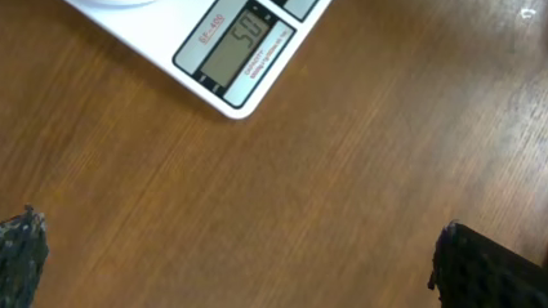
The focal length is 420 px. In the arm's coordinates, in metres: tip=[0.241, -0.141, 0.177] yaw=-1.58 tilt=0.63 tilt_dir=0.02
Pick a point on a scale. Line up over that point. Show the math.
Scale: at (213, 4)
Spot straight below the gripper: (251, 195)
Error right in the image: about -0.025 m
Error up in the image: about 0.125 m
Image right, in the arm's axes = (cos(yaw), sin(yaw)) = (cos(-1.58), sin(-1.58)) = (-0.009, -1.000)
Image up, in the arm's axes = (-sin(yaw), cos(yaw)) = (1.000, -0.009)
Move = error right * image right + error up * image up = -0.025 * (-0.009, -1.000) + 0.125 * (1.000, -0.009) = (0.125, 0.024) m
New position = tip + move = (0.241, -0.141) + (0.125, 0.024) = (0.366, -0.117) m
Length of the move = sqrt(0.125^2 + 0.024^2) = 0.127 m
Already lined up (within 0.02 m)? 0.127 >= 0.02, so no
